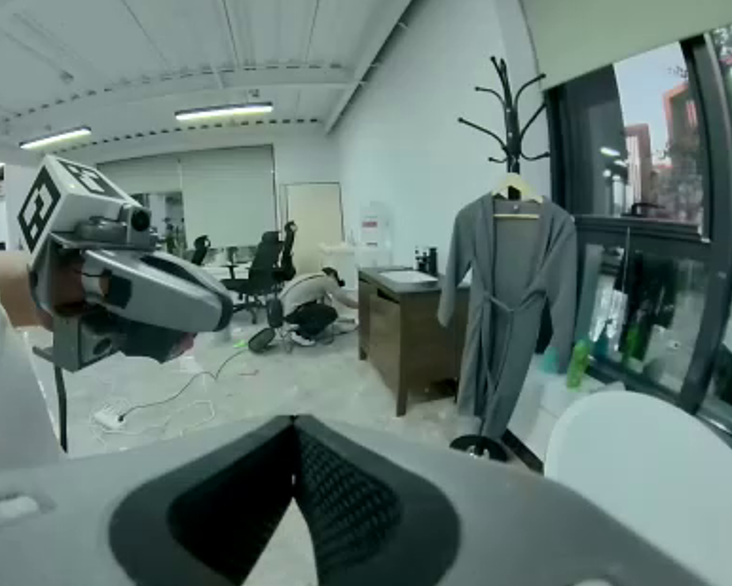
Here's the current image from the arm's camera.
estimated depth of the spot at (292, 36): 203.8 cm
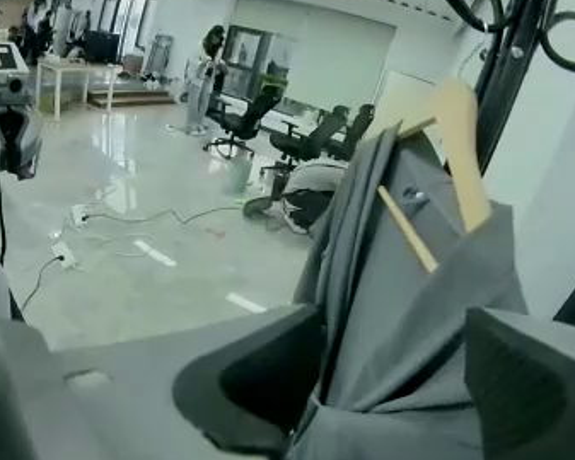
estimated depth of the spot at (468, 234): 13.6 cm
